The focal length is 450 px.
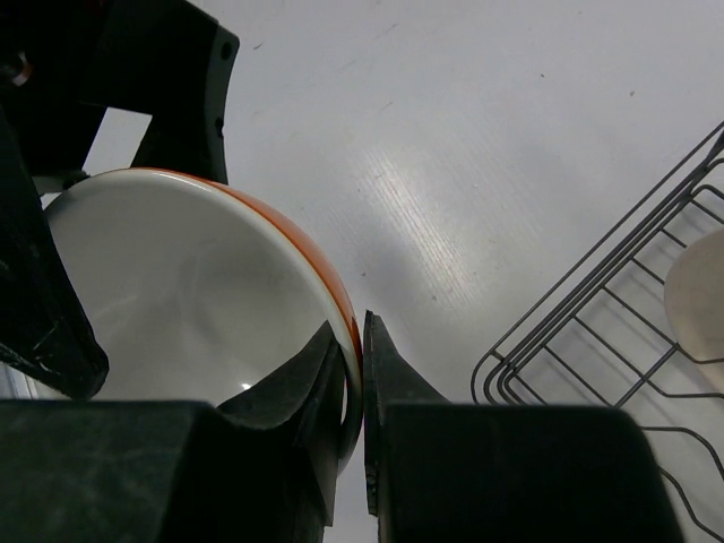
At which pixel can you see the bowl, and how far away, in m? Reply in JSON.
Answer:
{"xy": [181, 294], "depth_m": 0.172}

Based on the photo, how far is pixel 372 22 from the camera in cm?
44.2

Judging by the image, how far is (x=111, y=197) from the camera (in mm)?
129

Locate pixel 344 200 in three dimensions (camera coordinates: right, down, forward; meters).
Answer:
(-0.024, -0.062, 0.404)

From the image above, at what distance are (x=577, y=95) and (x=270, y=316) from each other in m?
0.341

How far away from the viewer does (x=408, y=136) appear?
404 mm

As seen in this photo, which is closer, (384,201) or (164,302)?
(164,302)

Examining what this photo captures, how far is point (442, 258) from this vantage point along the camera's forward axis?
0.372m

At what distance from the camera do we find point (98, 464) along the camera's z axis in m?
0.031

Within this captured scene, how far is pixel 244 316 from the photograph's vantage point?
174 millimetres

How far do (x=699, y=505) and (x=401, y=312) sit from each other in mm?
241

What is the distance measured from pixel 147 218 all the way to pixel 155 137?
2.70 inches

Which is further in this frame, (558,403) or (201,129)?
(558,403)

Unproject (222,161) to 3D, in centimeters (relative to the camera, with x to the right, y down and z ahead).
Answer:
(-6.8, -4.9, 20.1)

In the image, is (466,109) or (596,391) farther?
(466,109)

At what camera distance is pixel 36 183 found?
172 millimetres

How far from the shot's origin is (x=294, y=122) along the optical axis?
0.436 m

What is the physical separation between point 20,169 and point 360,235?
0.969 ft
